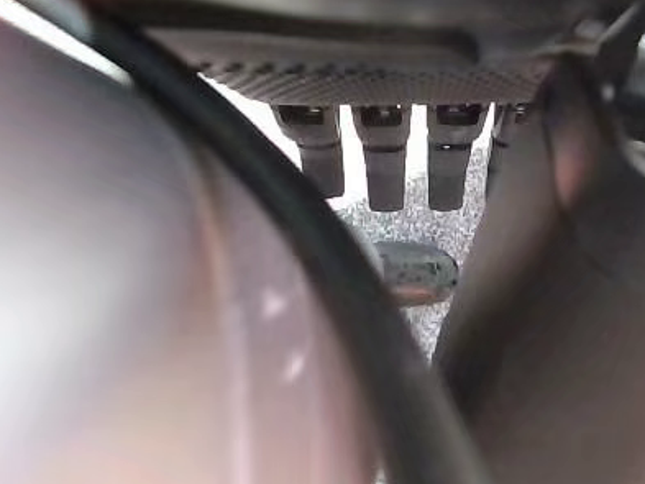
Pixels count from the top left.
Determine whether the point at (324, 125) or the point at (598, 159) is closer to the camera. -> point at (598, 159)
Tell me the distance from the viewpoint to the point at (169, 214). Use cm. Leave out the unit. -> 6.5
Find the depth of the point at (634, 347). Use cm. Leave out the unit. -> 6.1
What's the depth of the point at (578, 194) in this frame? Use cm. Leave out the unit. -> 5.7
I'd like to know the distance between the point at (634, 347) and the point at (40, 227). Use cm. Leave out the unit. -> 7.2
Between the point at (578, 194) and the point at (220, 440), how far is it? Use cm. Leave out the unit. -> 5.3
